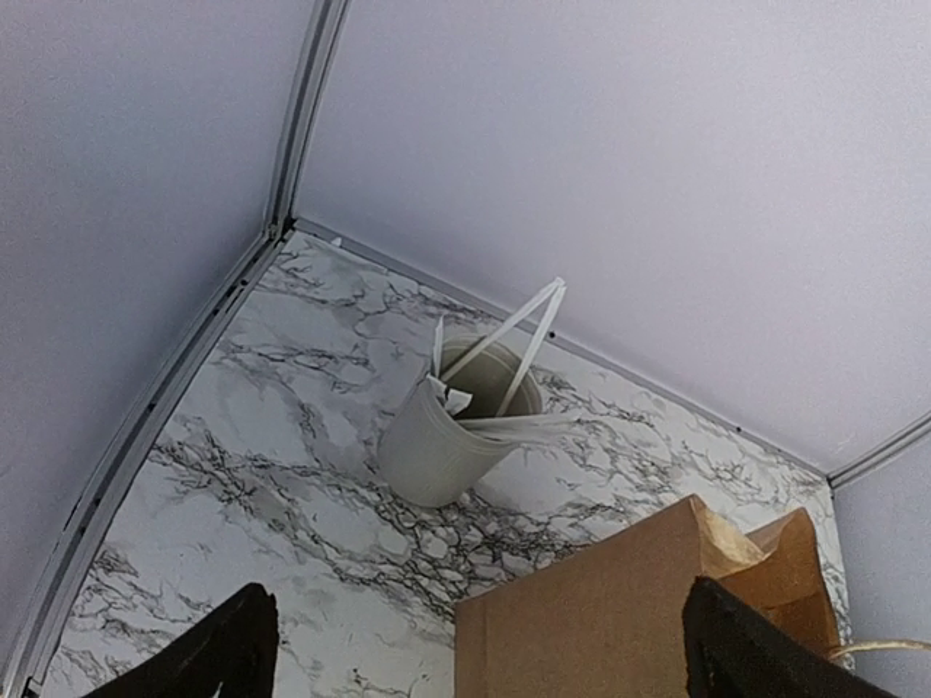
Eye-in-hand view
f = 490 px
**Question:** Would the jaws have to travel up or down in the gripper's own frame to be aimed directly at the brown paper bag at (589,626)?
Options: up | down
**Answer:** down

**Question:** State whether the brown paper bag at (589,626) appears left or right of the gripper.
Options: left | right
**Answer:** right

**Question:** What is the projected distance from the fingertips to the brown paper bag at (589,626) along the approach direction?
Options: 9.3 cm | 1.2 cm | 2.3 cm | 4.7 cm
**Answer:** 9.3 cm

